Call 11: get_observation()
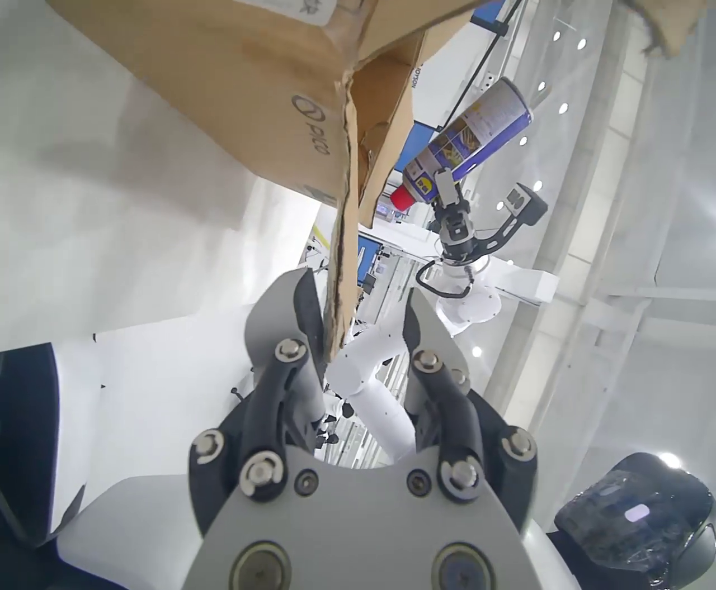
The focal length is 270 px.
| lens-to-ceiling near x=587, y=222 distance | 4.68 meters |
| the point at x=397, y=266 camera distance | 7.02 meters |
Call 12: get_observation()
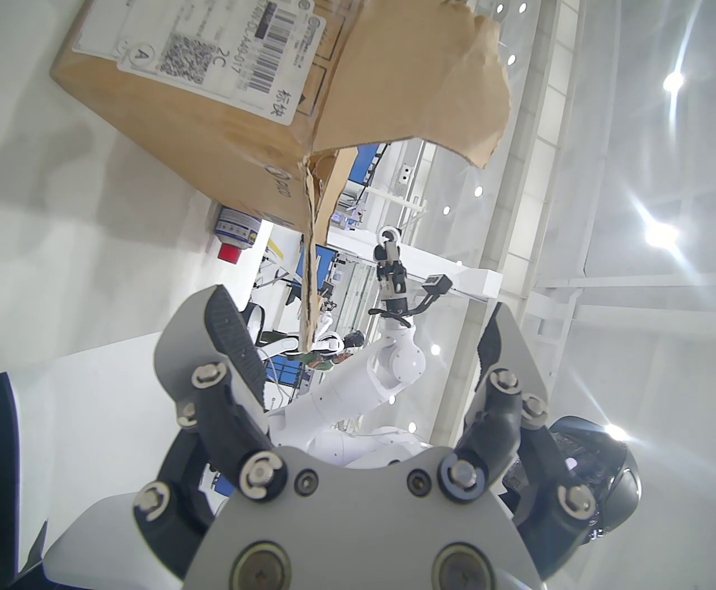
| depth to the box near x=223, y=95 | 0.15 meters |
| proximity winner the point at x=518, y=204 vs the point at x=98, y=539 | The point at x=98, y=539 |
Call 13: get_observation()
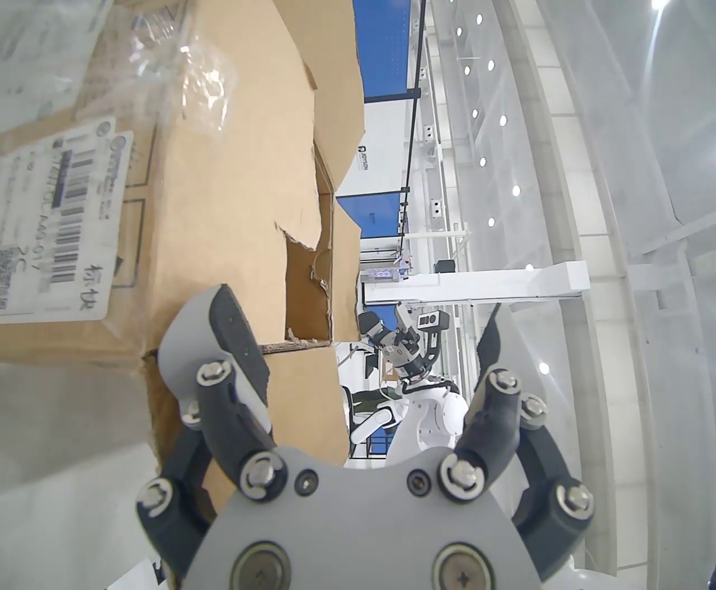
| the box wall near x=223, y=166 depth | 0.12 meters |
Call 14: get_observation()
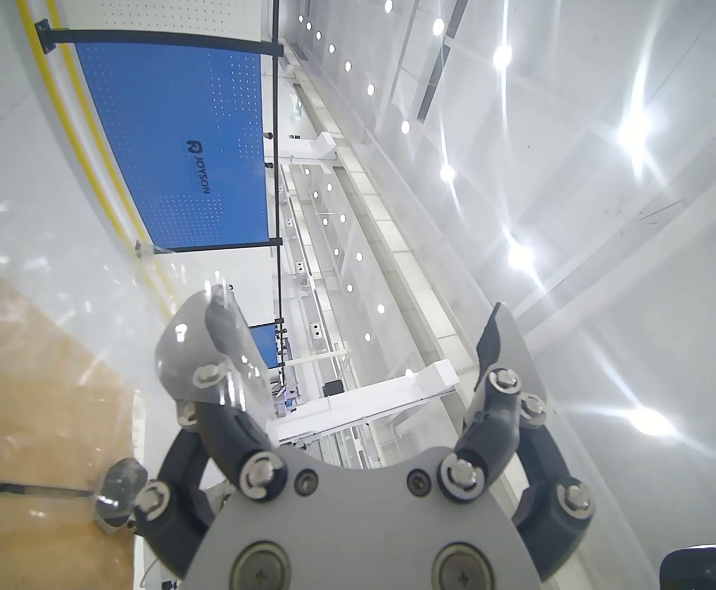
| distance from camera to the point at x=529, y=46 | 3.35 meters |
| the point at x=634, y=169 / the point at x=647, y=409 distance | 2.81 meters |
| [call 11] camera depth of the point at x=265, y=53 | 0.10 meters |
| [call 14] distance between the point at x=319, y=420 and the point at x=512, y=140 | 5.52 meters |
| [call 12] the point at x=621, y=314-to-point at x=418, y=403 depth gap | 2.51 meters |
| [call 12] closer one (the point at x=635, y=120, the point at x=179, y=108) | The point at x=179, y=108 |
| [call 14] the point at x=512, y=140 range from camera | 3.84 meters |
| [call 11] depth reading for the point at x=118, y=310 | 0.23 meters |
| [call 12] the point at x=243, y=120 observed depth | 0.15 meters |
